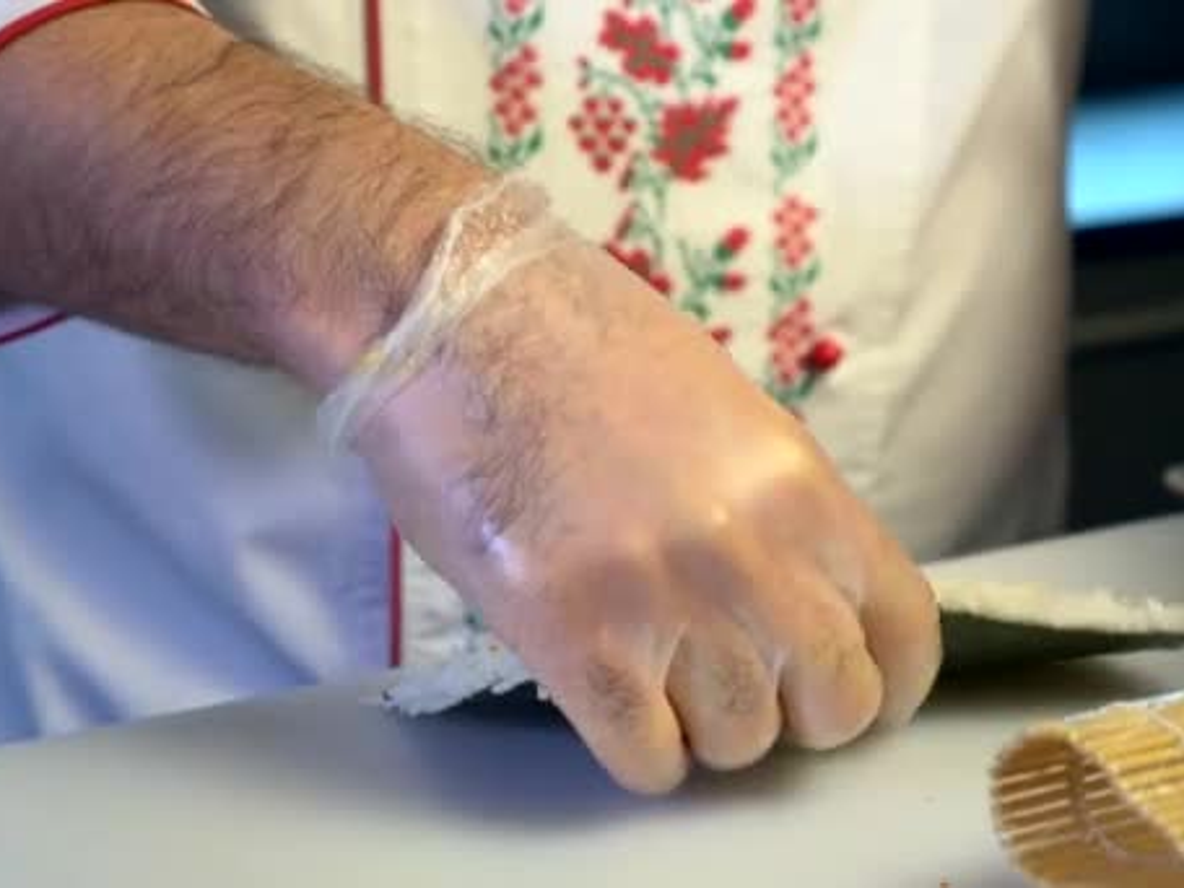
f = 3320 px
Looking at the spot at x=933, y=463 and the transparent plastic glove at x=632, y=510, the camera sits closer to the transparent plastic glove at x=632, y=510.
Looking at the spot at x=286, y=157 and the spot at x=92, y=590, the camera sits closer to the spot at x=286, y=157.
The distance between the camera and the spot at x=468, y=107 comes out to 0.916 metres.
